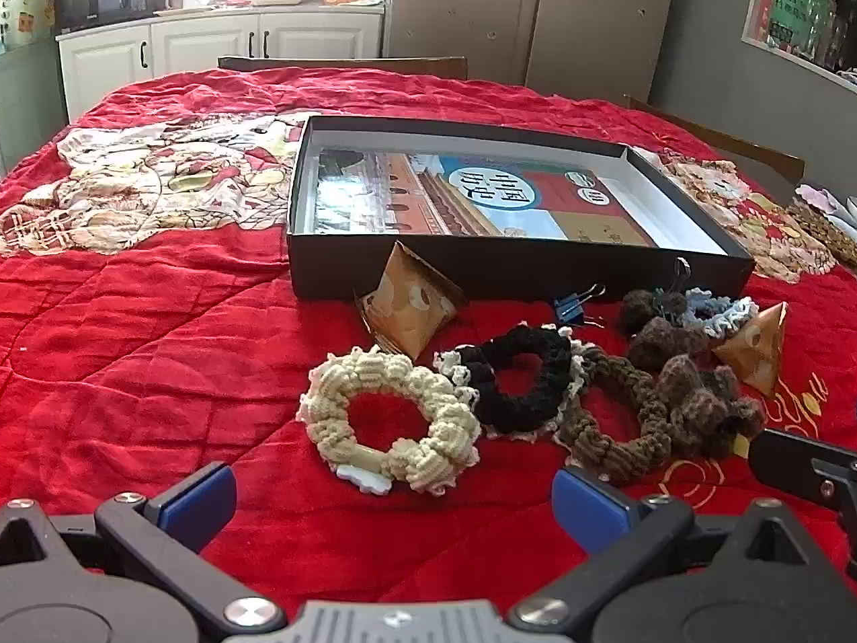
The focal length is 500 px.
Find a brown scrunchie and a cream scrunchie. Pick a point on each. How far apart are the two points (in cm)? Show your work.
Brown scrunchie: at (619, 461), depth: about 18.8 cm
Cream scrunchie: at (432, 461), depth: about 17.4 cm
Difference in the image plane: about 7.9 cm
Depth difference = 18.8 - 17.4 = 1.4 cm
Total distance = sqrt(difference in the image plane^2 + depth difference^2) = sqrt(7.9^2 + 1.4^2) = 8.0 cm
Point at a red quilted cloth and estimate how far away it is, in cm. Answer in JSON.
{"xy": [85, 376], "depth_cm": 21.8}
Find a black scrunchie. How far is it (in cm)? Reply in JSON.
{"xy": [503, 412], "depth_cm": 20.4}
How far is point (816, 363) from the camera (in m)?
0.278
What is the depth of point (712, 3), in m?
1.066
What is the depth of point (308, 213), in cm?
33.1
